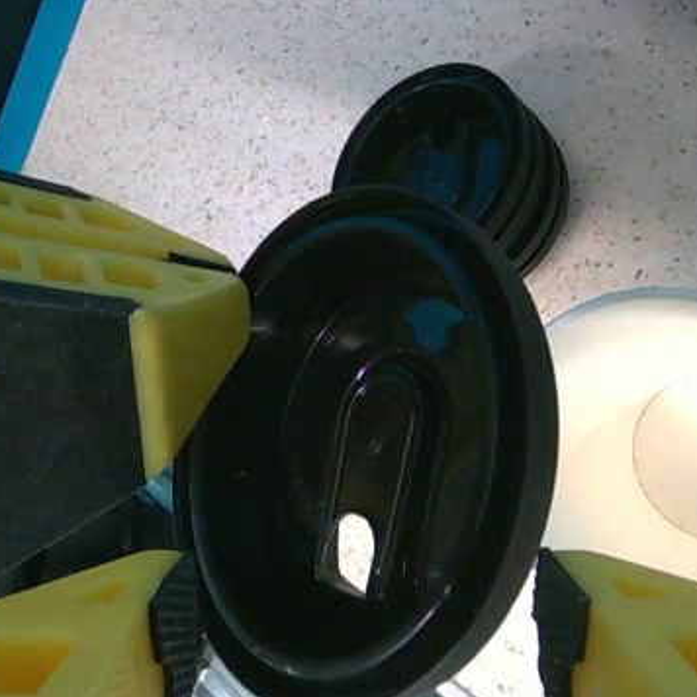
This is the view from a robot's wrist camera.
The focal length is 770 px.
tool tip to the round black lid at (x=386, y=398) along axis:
5.7 cm.
